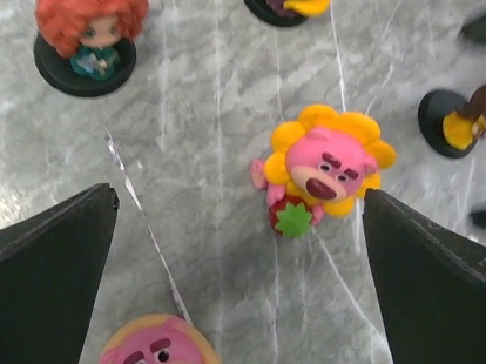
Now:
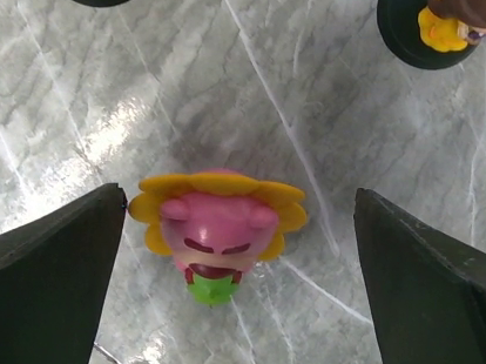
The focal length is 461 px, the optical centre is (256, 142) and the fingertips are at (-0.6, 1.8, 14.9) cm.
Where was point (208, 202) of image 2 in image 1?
[342, 136]
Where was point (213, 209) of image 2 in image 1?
[345, 141]
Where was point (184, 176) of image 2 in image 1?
[332, 116]
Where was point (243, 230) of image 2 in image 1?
[360, 162]
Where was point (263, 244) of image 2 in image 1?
[358, 185]
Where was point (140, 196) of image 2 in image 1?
[286, 126]
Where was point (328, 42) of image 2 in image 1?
[387, 111]
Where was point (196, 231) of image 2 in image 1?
[333, 149]
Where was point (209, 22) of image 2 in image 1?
[325, 65]
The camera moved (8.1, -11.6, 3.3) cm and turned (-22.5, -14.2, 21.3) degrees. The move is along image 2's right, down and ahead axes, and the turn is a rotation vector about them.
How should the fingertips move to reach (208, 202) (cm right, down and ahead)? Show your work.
Same point in image 1: (342, 136)
Lens distortion: small
Without the rotation = (342, 136) rotated by (22.5, 14.2, -21.3) degrees = (436, -125)
Shift in y = -125 - 202 = -327 px
Pixels from centre = -125 - 142 = -267 px
Depth = (focal length · move down - pixels from centre · move ahead) / shift = (461 · (-11.6) - (-267) · 3.3) / (-327) = (-5347.6 - (-881.1)) / (-327) = -4466.5 / (-327) = 13.7 cm
Right of the camera = (x - centre x) · depth / focal length = (208 - 256) · 13.7 / 461 = -1.4 cm
Down from the camera = (y - centre y) · depth / focal length = (202 - 142) · 13.7 / 461 = 1.8 cm
Offset = (right, down, depth) - fingertips = (-1.4, 1.8, 13.7) - (-0.6, 1.8, 14.9) = (-0.8, 0.0, -1.2) cm
Would the fingertips close on that exact spot? yes
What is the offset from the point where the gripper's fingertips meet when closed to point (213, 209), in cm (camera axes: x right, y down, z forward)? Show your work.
Same point in image 1: (345, 141)
Lens distortion: small
Without the rotation = (345, 141) rotated by (22.5, 14.2, -21.3) degrees = (441, -120)
Shift in y = -120 - 209 = -329 px
Pixels from centre = -120 - 142 = -262 px
Depth = (focal length · move down - pixels from centre · move ahead) / shift = (461 · (-11.6) - (-262) · 3.3) / (-329) = (-5347.6 - (-864.6)) / (-329) = -4483 / (-329) = 13.6 cm
Right of the camera = (x - centre x) · depth / focal length = (213 - 256) · 13.6 / 461 = -1.3 cm
Down from the camera = (y - centre y) · depth / focal length = (209 - 142) · 13.6 / 461 = 2.0 cm
Offset = (right, down, depth) - fingertips = (-1.3, 2.0, 13.6) - (-0.6, 1.8, 14.9) = (-0.7, 0.2, -1.3) cm
Would the fingertips close on that exact spot? yes
